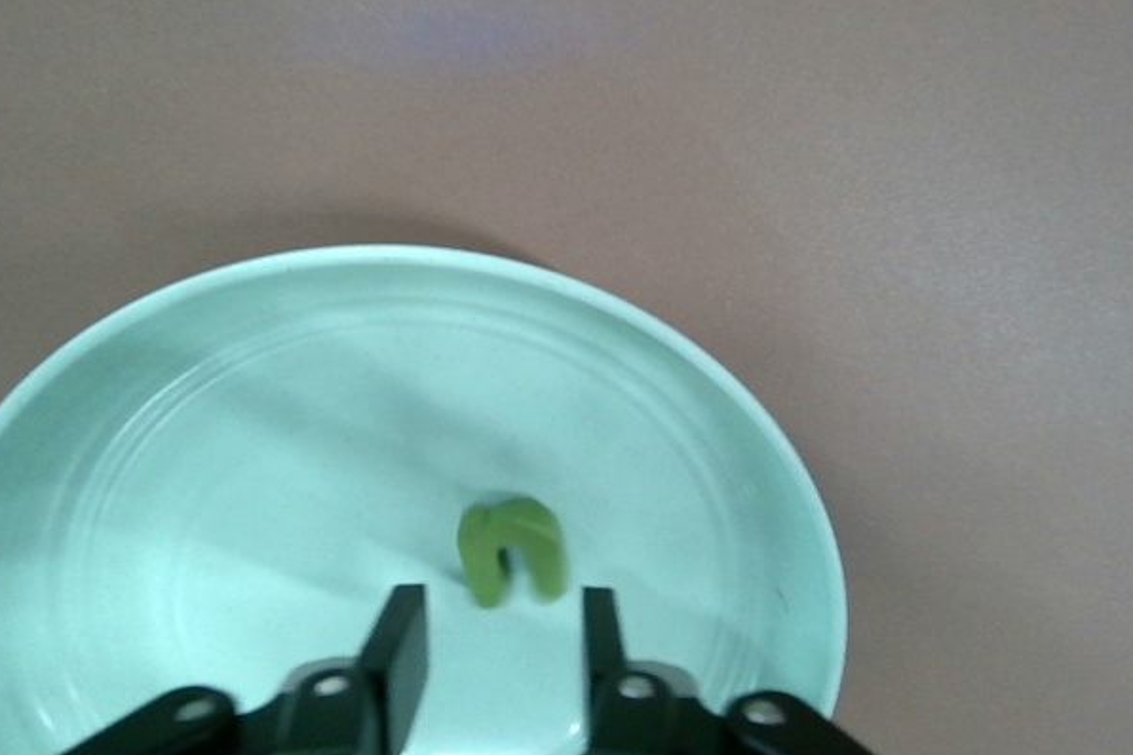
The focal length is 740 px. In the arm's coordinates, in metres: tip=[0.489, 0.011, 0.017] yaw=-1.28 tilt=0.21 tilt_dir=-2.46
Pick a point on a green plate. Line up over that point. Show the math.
Green plate: pixel (763, 459)
Spot straight below the gripper: (505, 598)
Error right in the picture ≈ 0.055 m
Error up in the picture ≈ 0.041 m
Picture right, in the arm's axes = (cos(yaw), sin(yaw)) = (cos(-1.28), sin(-1.28)) = (0.287, -0.958)
Picture up, in the arm's axes = (-sin(yaw), cos(yaw)) = (0.958, 0.287)
Move = error right * picture right + error up * picture up = 0.055 * (0.287, -0.958) + 0.041 * (0.958, 0.287) = (0.055, -0.041) m
Goal = tip + move = (0.489, 0.011) + (0.055, -0.041) = (0.544, -0.030) m
Distance to move = sqrt(0.055^2 + (-0.041)^2) = 0.069 m
Lined up already (within 0.02 m)? 0.069 >= 0.02, so no
